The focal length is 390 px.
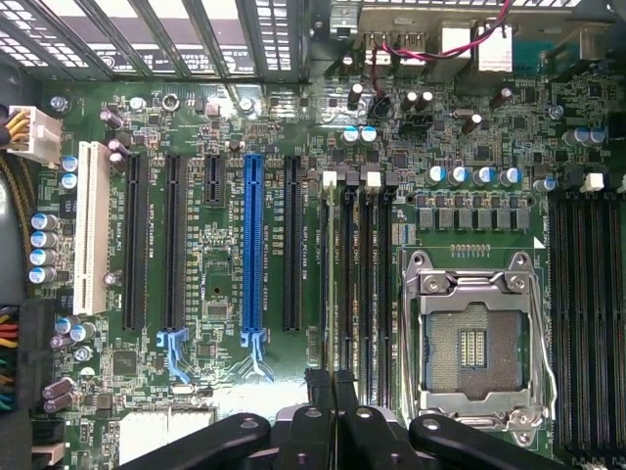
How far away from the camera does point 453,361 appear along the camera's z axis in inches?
7.97

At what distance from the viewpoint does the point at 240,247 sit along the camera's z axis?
206 millimetres

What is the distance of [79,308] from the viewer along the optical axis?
18.7cm

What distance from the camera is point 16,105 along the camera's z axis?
196 mm

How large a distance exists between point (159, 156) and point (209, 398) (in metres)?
0.131

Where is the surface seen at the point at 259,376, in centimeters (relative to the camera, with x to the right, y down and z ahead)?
(-2.8, 7.2, 20.2)

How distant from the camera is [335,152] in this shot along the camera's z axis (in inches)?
8.24

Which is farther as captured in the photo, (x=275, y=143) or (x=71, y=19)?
(x=275, y=143)

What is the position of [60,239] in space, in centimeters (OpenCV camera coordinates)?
(-13.3, 0.0, 20.2)

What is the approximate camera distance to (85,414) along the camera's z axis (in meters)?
0.199

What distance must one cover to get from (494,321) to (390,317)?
5.6 cm

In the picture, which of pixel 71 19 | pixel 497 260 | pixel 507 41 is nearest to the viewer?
pixel 71 19

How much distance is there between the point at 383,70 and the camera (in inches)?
8.00

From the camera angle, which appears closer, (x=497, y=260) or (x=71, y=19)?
(x=71, y=19)

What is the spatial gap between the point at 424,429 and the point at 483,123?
176mm

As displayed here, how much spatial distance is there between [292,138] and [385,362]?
5.11 inches

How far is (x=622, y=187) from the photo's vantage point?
0.198 metres

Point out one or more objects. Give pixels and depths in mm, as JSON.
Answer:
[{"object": "green motherboard", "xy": [226, 381], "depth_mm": 201}, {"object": "processor socket", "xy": [475, 344], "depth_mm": 203}]
